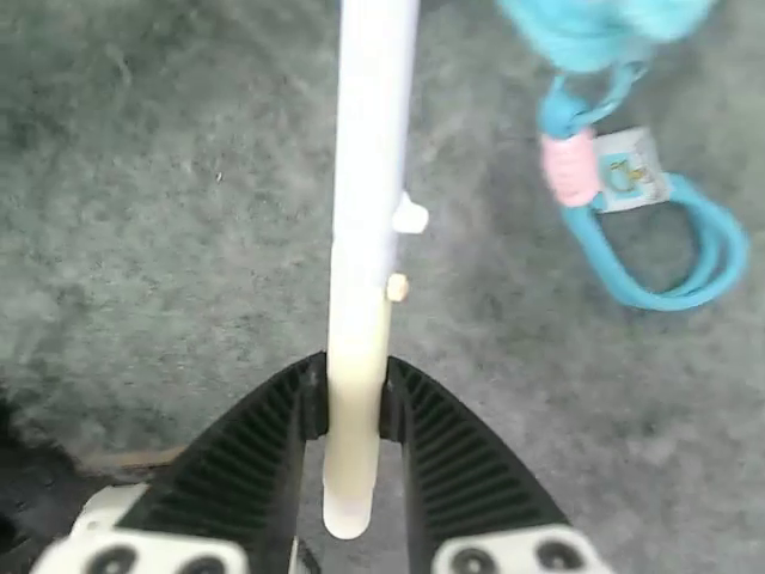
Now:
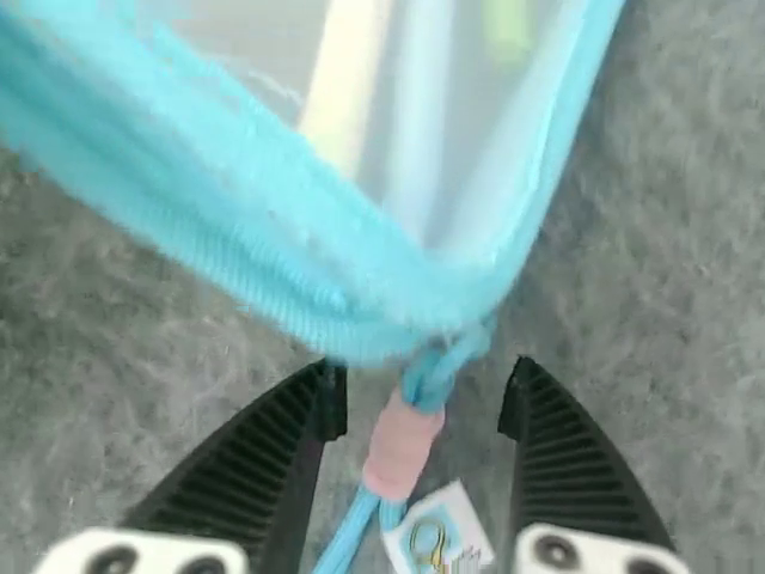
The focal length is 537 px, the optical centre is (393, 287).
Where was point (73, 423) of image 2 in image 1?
[234, 115]
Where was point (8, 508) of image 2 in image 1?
[168, 170]
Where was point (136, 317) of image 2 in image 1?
[302, 37]
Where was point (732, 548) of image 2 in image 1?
[702, 363]
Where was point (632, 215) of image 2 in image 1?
[734, 70]
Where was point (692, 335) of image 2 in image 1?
[741, 189]
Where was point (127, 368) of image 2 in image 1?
[285, 81]
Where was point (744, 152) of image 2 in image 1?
out of view
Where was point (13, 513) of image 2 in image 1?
[172, 175]
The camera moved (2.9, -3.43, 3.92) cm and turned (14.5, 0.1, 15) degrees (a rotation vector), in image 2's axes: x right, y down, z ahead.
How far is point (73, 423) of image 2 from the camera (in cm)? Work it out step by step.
Same point in image 1: (234, 115)
Lens distortion: small
Without the rotation = (234, 115) rotated by (-14.5, -0.1, -15) degrees = (219, 300)
Disparity in x = 219 - 73 = 146 px
Pixels from centre = 219 - 393 = -174 px
Depth = (focal length × move right - pixels from centre × move ahead) / disparity = (537 × 2.9 - (-174) × 3.92) / 146 = (1557.3 - (-682.08)) / 146 = 2239.38 / 146 = 15.3 cm
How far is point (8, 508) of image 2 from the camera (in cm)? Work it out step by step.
Same point in image 1: (168, 170)
Lens distortion: small
Without the rotation = (168, 170) rotated by (-14.5, -0.1, -15) degrees = (164, 368)
Disparity in x = 164 - 8 = 156 px
Pixels from centre = 164 - 393 = -229 px
Depth = (focal length × move right - pixels from centre × move ahead) / disparity = (537 × 2.9 - (-229) × 3.92) / 156 = (1557.3 - (-897.68)) / 156 = 2454.98 / 156 = 15.7 cm
